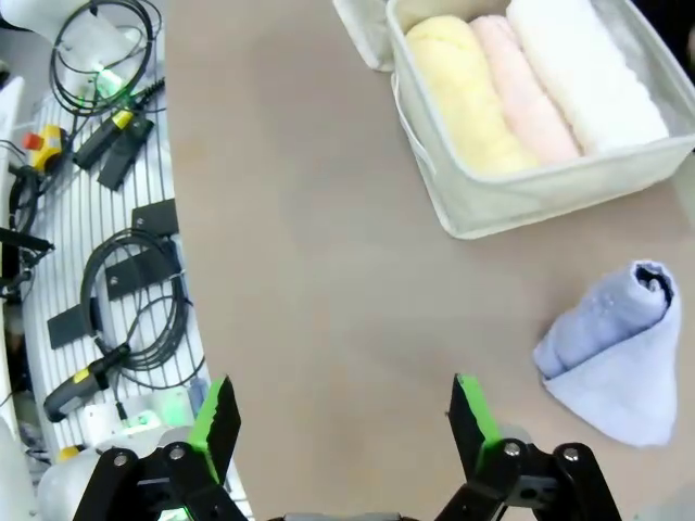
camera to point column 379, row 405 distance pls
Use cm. 37.2 centimetres.
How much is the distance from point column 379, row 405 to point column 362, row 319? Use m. 0.088 metres.
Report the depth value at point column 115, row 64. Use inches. 24.9 inches.
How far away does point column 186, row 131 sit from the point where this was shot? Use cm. 46.6 centimetres.
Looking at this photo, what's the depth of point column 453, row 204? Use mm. 329 millimetres.
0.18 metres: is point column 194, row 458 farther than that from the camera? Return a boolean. False
